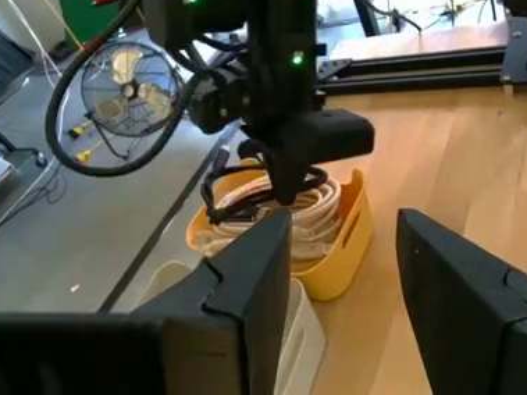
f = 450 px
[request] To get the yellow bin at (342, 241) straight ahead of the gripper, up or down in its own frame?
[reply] The gripper should go down.
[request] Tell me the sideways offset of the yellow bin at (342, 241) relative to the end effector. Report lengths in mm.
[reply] That's 32 mm right.
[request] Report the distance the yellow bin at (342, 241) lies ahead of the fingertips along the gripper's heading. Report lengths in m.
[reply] Approx. 0.303 m.
